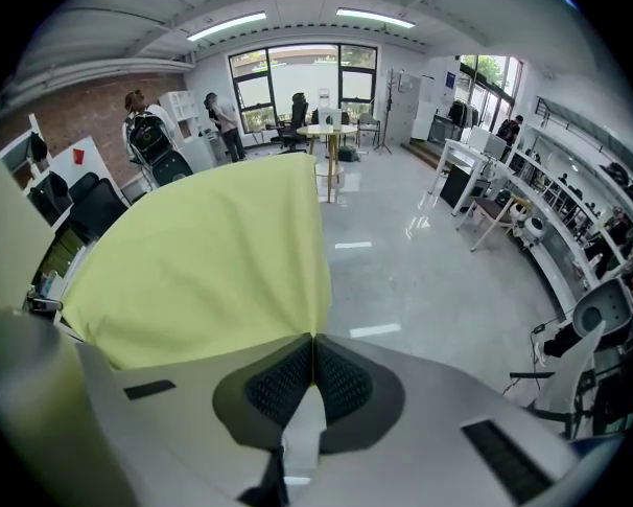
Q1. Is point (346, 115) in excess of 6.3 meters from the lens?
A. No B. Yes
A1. A. No

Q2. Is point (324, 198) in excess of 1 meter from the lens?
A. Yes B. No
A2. A. Yes

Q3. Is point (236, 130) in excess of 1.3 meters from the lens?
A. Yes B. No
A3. A. Yes

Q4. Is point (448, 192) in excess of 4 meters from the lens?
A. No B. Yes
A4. A. No

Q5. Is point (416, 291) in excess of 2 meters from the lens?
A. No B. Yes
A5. A. No

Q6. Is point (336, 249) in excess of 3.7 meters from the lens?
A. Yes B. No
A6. B. No

